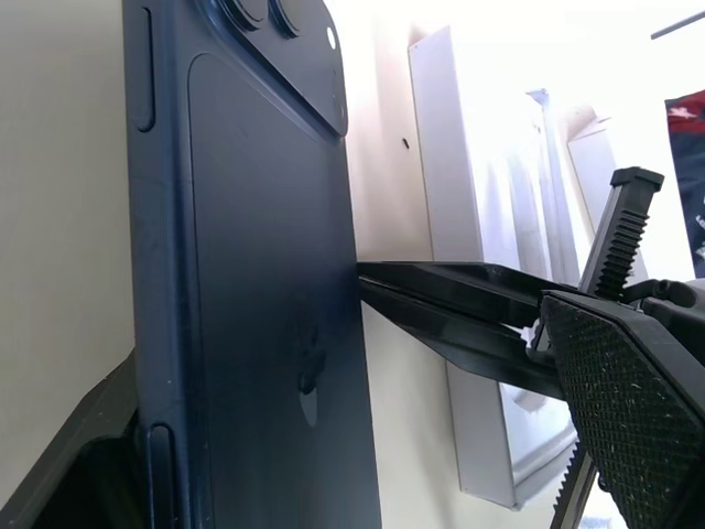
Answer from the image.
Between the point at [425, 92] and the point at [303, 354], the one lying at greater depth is the point at [425, 92].
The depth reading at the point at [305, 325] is ten centimetres.
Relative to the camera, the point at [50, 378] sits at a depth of eight centimetres.
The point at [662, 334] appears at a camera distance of seven centimetres.
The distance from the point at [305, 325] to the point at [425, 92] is thirteen centimetres.
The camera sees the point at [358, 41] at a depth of sixteen centimetres.
